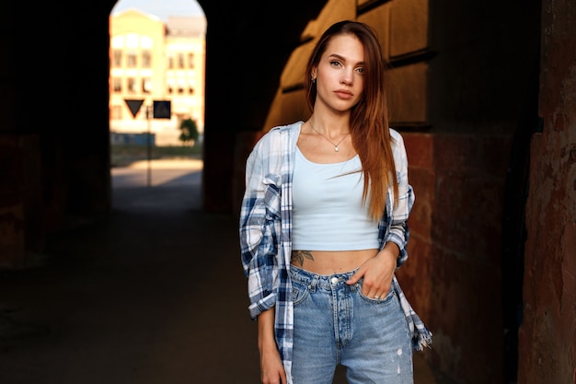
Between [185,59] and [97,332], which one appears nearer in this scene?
[97,332]

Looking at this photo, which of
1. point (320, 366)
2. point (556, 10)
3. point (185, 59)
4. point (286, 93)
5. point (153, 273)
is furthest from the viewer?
point (185, 59)

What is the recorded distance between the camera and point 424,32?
5031 millimetres

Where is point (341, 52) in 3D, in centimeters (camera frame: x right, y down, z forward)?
(16, -40, 227)

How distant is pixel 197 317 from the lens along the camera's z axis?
247 inches

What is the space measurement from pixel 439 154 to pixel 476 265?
829 mm

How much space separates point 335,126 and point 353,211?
0.91 feet

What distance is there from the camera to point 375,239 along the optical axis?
229 centimetres

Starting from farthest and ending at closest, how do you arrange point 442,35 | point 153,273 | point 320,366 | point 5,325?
point 153,273 → point 5,325 → point 442,35 → point 320,366

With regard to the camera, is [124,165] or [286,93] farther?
[124,165]

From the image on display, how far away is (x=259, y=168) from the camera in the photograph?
2.27m

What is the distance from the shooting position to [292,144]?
226cm

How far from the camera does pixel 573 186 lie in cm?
262

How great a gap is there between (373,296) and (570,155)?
94 cm

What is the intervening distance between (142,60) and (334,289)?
66.9 metres

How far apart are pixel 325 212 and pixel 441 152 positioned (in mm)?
2769

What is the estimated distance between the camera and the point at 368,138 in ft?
7.45

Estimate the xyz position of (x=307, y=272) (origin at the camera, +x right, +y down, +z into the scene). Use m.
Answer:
(0.06, 0.23, 2.22)

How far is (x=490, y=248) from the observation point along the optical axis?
419 centimetres

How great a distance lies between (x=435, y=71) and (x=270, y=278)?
3.12 metres

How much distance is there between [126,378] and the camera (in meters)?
4.76

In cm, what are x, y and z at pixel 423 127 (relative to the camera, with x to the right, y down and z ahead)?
(88, -42, 512)

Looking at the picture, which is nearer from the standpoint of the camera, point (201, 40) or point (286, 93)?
point (286, 93)
